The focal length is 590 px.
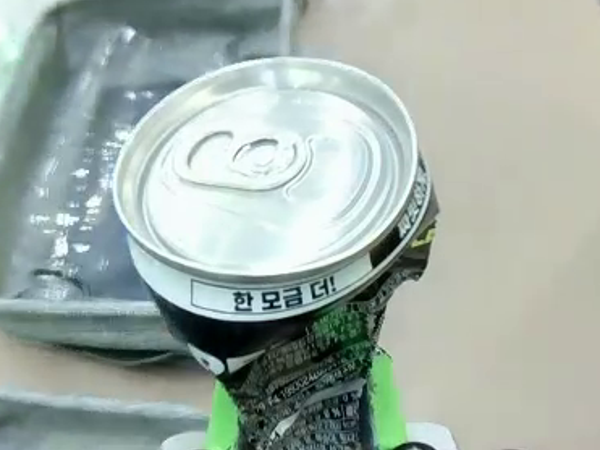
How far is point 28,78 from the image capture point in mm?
426

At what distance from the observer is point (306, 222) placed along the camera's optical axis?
0.106 m

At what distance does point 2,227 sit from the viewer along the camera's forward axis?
0.397 metres

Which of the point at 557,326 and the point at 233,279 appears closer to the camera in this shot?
the point at 233,279

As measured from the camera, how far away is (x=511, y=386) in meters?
0.365

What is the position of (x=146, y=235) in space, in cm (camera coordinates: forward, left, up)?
(10.6, 2.9, -0.2)

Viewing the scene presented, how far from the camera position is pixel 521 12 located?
575 mm

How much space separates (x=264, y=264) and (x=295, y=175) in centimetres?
2.1

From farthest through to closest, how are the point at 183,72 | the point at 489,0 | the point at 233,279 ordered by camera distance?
the point at 489,0
the point at 183,72
the point at 233,279

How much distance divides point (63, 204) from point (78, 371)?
139 millimetres

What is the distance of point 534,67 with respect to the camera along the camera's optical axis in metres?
0.527

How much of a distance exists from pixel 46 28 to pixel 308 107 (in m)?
0.419

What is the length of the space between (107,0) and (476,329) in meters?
0.395

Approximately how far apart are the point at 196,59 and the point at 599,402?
0.424m

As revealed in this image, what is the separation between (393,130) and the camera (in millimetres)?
117

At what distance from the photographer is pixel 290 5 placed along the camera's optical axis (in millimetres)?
418

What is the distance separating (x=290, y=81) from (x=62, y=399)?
0.768 ft

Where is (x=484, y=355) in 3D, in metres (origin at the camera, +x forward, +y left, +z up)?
(0.377, -0.125, -0.088)

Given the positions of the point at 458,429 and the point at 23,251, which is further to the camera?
the point at 23,251

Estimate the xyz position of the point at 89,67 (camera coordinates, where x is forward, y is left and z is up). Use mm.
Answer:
(504, 193, 146)

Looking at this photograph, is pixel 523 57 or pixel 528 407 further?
pixel 523 57

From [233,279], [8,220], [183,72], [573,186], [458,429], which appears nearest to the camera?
[233,279]

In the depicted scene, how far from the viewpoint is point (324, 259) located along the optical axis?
0.331ft
